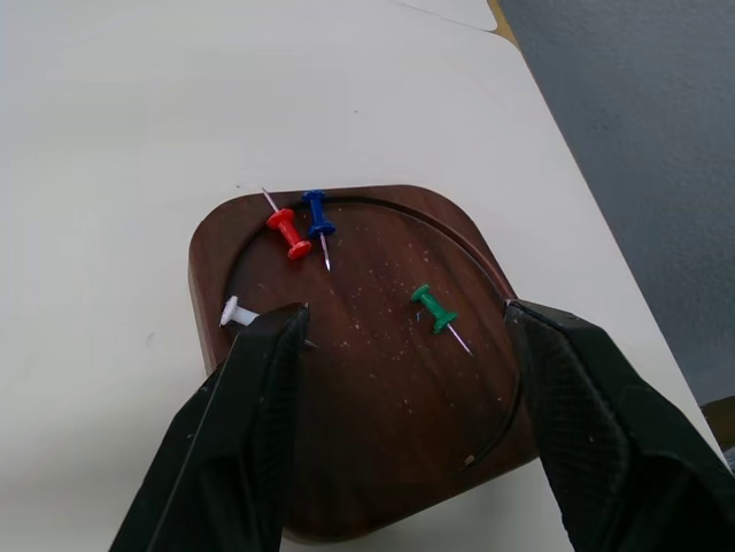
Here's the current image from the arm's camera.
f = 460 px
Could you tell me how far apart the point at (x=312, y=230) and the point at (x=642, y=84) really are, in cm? 40.0
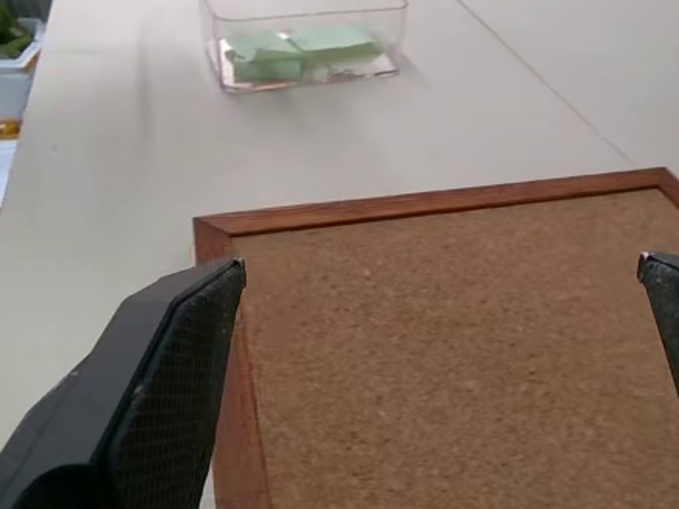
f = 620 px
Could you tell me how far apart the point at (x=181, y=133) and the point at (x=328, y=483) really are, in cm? 26.9
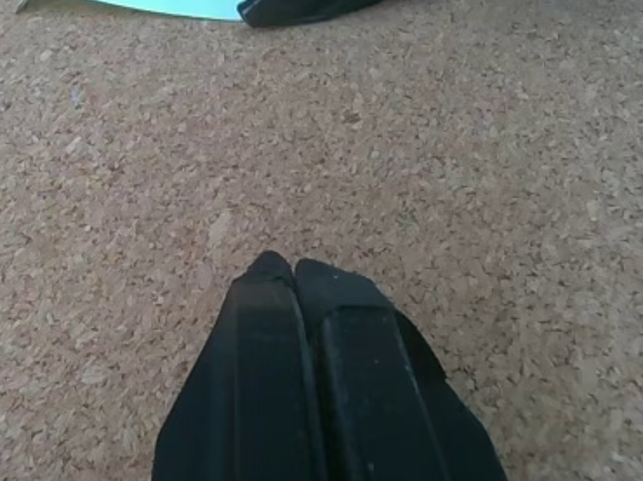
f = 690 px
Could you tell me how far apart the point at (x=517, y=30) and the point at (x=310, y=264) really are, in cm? 7.9
